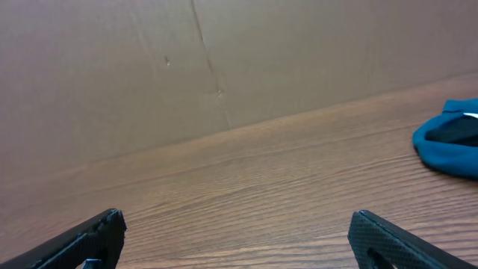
Operator: Is the royal blue garment at pixel 452,158 within a radius of 20 cm around the gripper fingertips?
Robot: no
